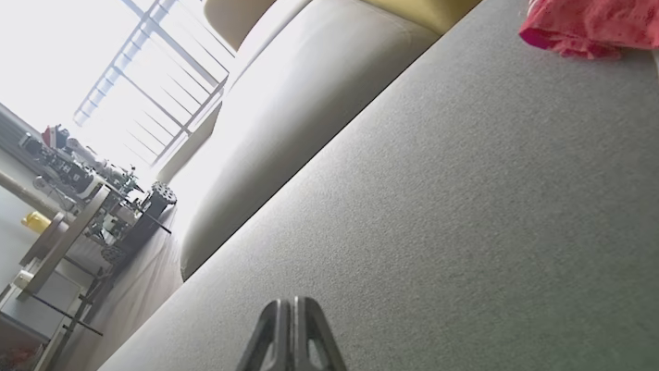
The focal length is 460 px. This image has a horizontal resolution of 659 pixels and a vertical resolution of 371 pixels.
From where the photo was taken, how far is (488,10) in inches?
16.64

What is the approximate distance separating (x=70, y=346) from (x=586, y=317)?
3173 millimetres

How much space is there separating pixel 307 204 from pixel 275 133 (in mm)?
382

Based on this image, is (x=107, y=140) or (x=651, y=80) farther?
(x=107, y=140)

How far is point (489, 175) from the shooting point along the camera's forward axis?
0.835ft

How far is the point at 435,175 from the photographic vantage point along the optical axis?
0.288 meters

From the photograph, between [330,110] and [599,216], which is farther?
[330,110]

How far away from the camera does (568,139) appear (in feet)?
0.770

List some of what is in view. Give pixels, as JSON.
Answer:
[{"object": "bright window", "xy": [100, 41]}]

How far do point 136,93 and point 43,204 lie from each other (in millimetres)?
1256

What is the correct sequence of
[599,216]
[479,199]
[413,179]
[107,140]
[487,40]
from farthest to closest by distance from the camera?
1. [107,140]
2. [487,40]
3. [413,179]
4. [479,199]
5. [599,216]

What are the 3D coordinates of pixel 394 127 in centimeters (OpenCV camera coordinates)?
(5.0, -4.4, 37.7)

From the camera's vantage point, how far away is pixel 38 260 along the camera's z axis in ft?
8.849

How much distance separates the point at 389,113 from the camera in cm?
41.3

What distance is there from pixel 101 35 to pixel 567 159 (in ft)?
14.107

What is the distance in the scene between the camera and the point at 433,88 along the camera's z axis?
1.246 ft

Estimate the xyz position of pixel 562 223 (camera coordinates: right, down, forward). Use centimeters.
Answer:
(9.9, 1.7, 20.4)

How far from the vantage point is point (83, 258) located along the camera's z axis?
308.1 cm
